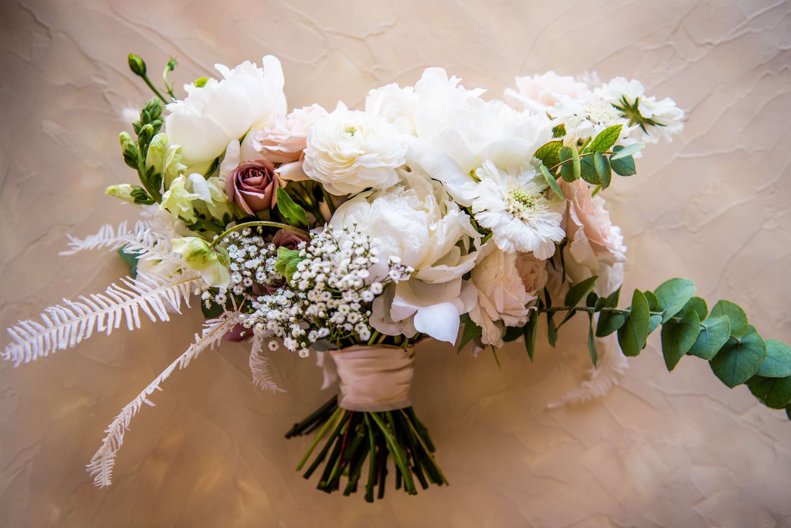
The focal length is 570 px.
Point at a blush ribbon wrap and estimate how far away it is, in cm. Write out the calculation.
Location: (375, 377)
Edges: (338, 375), (411, 378)
Span in pixels = sqrt((411 - 338)^2 + (378 - 375)^2) = 73 px
Physical span: about 6.0 cm
Depth = focal length * physical span / span in pixels = 570 * 6.0 / 73 = 46.8 cm
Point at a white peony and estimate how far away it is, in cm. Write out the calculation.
Location: (417, 247)
Edges: (399, 171), (442, 339)
Span in pixels = sqrt((442 - 399)^2 + (339 - 171)^2) = 173 px
Physical span: about 11.2 cm
Depth = focal length * physical span / span in pixels = 570 * 11.2 / 173 = 36.9 cm
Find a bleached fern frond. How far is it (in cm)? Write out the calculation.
Location: (137, 404)
Edges: (89, 472), (236, 310)
Span in pixels = sqrt((236 - 89)^2 + (472 - 310)^2) = 219 px
Physical span: about 14.6 cm
Depth = focal length * physical span / span in pixels = 570 * 14.6 / 219 = 38.0 cm
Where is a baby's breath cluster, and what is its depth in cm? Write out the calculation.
Location: (325, 292)
Edges: (259, 331), (393, 257)
Span in pixels = sqrt((393 - 259)^2 + (331 - 257)^2) = 153 px
Physical span: about 9.6 cm
Depth = focal length * physical span / span in pixels = 570 * 9.6 / 153 = 35.8 cm
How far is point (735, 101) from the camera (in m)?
0.529
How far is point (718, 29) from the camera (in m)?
0.524
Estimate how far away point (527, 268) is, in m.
0.406
